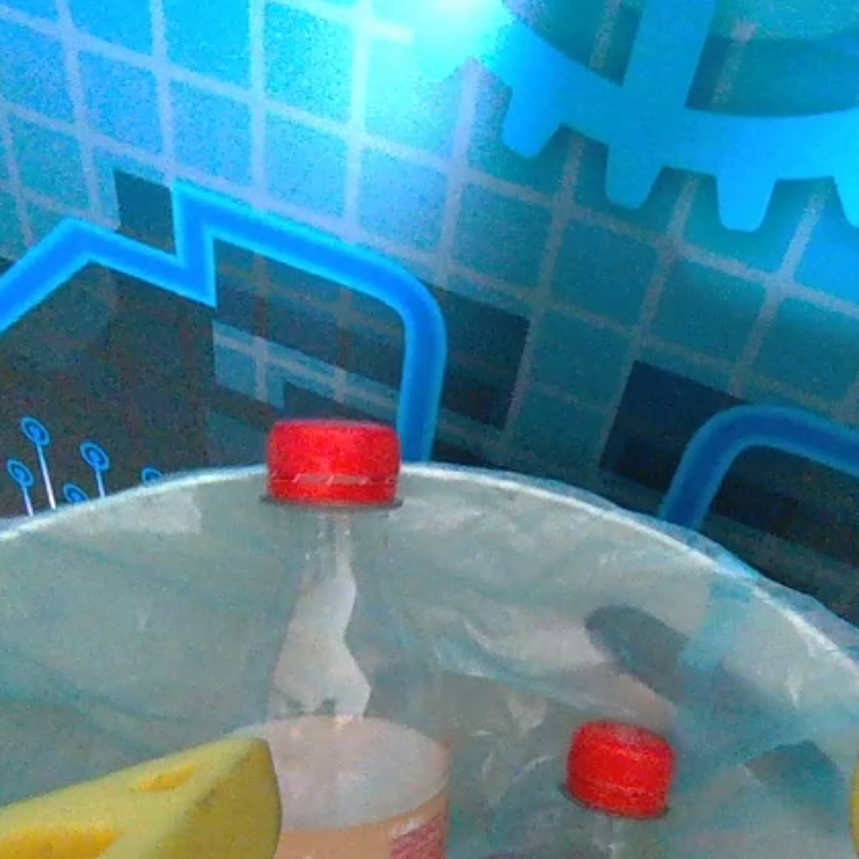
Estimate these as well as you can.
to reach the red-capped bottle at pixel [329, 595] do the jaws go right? no
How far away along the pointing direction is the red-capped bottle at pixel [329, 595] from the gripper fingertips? Looks like 92 millimeters.
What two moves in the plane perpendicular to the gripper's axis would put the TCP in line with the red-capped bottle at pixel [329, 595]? You'd move 56 millimeters to the left and 38 millimeters down.
